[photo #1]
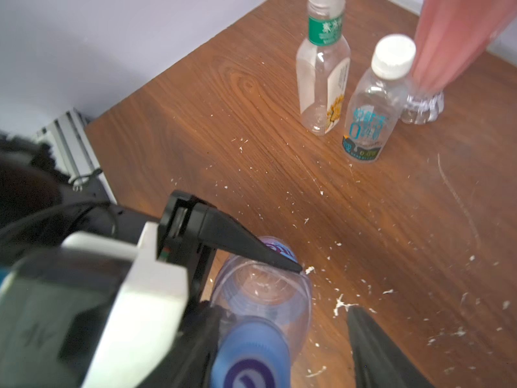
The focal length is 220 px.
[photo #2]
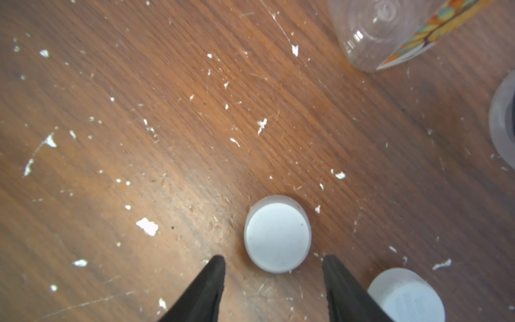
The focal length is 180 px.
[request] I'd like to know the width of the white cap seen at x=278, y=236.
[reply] That'd be about 1.6 in.
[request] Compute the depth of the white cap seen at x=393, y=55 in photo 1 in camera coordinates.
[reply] The white cap seen at x=393, y=55 in photo 1 sits about 9.1 in away.
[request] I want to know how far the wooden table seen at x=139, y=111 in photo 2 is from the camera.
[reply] 4.7 in, roughly.
